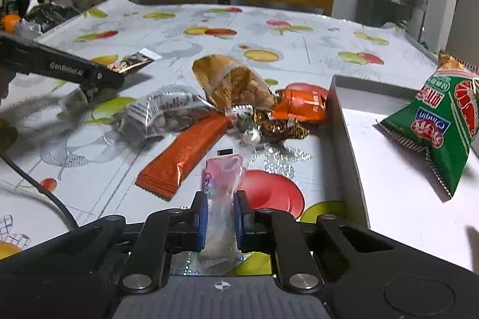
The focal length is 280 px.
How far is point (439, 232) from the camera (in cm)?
15.0
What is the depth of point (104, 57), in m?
0.410
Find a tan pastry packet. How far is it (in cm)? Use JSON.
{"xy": [229, 83], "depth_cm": 25.3}
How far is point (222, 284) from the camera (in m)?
0.057
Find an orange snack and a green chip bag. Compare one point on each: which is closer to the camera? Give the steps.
Orange snack: at (162, 177), depth ≈ 19.1 cm
Green chip bag: at (462, 95), depth ≈ 16.9 cm
Compare the depths: 16.9 < 19.1
Closer to the camera: green chip bag
